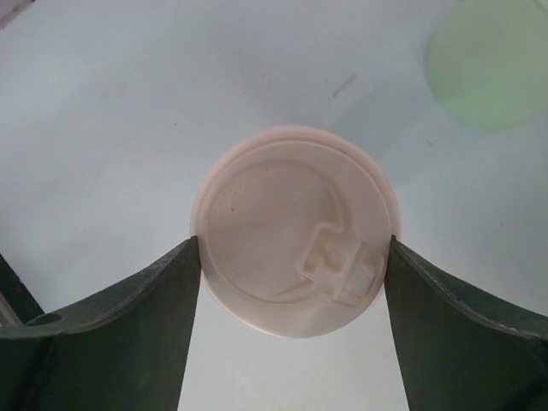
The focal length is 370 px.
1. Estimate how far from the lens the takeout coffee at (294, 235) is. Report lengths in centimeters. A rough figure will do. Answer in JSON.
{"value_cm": 15}
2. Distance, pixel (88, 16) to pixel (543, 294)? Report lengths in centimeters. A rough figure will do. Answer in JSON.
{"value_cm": 44}
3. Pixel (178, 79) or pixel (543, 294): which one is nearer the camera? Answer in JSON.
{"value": "pixel (543, 294)"}
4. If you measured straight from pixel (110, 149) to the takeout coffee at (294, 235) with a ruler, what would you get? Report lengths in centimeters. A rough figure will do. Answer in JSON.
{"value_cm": 24}
